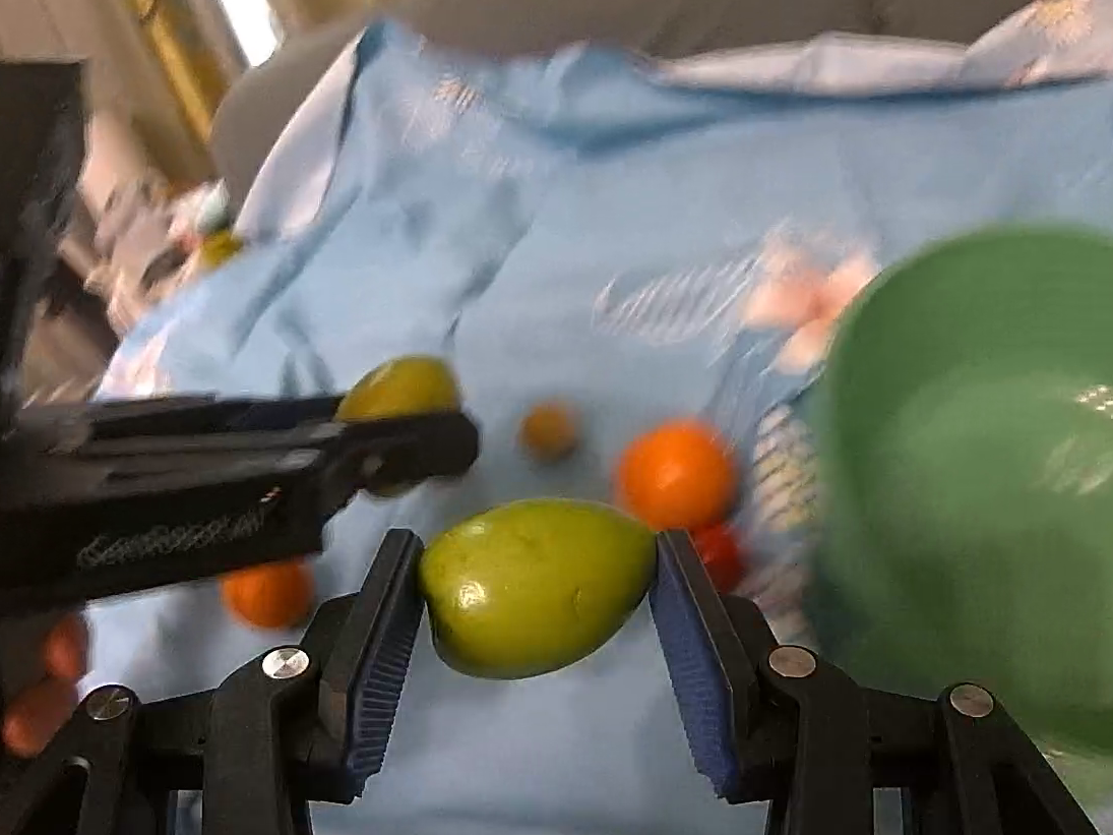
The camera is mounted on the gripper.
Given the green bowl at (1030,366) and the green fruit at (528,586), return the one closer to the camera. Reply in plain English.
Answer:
Between the green bowl at (1030,366) and the green fruit at (528,586), the one that comes first in depth is the green fruit.
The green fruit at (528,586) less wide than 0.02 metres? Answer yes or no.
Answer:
No
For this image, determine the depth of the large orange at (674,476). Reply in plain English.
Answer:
Measured from the camera, the large orange at (674,476) is 0.217 metres away.
